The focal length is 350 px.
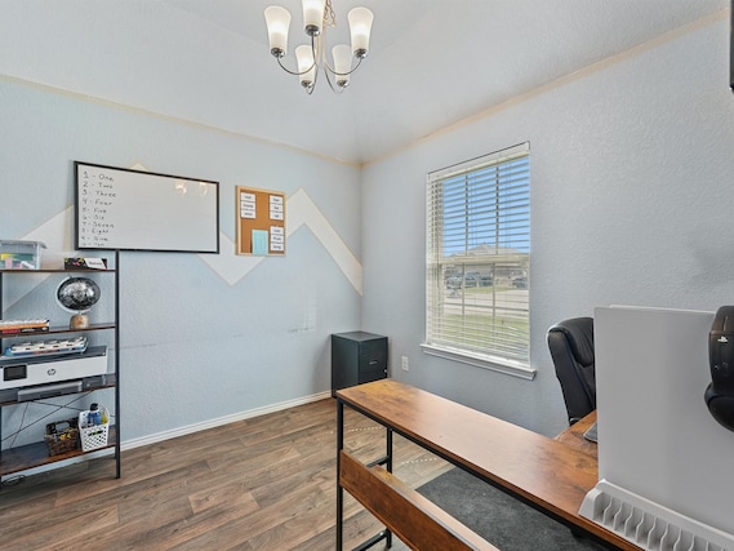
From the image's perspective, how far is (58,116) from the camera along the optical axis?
7.30 ft

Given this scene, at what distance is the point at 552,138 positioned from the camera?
2.22 metres

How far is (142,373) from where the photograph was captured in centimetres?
251

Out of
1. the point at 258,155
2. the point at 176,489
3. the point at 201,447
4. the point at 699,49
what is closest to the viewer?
the point at 699,49

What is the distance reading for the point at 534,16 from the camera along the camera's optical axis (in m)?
1.93

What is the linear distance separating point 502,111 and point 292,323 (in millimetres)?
2464

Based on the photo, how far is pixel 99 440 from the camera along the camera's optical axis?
2.09 m

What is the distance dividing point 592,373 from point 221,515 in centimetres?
200

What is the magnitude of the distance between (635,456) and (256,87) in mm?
3007

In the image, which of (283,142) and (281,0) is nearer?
(281,0)

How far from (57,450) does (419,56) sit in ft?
11.1

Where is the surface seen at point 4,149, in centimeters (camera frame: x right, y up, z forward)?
(-219, 76, 207)

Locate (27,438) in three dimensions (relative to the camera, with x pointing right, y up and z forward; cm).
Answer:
(-212, -102, 214)

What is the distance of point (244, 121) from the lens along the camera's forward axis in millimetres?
2852

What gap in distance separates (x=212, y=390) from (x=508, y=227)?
2635mm

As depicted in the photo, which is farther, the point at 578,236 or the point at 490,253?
the point at 490,253

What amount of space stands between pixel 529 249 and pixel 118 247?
284 centimetres

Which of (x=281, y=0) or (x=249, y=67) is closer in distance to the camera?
(x=281, y=0)

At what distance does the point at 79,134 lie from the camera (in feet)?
7.51

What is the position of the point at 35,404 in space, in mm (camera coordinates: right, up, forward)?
(-2081, -810, 2150)

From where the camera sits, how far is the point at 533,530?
5.62 feet

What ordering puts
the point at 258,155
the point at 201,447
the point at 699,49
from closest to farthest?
the point at 699,49 → the point at 201,447 → the point at 258,155

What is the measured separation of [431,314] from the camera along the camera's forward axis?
3.06 meters
